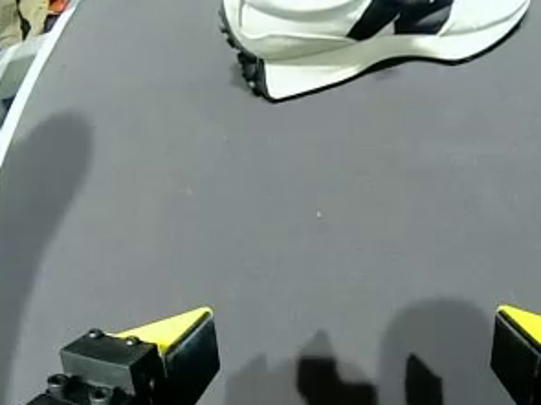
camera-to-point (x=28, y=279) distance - 293 mm
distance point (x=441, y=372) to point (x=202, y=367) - 154 mm
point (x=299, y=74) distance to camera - 290 mm
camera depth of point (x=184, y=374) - 103 mm
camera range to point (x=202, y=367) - 116 mm
